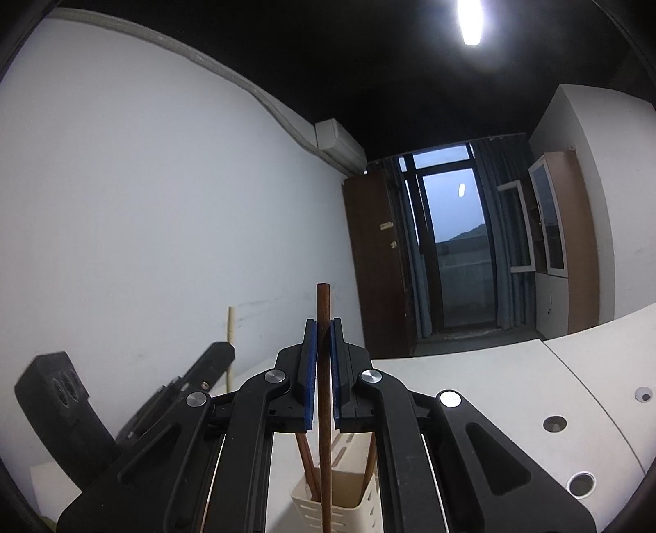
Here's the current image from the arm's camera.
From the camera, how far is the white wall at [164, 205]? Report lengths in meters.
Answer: about 0.78m
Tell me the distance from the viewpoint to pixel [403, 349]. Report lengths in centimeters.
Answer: about 224cm
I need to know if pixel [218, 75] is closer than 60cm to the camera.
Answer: no
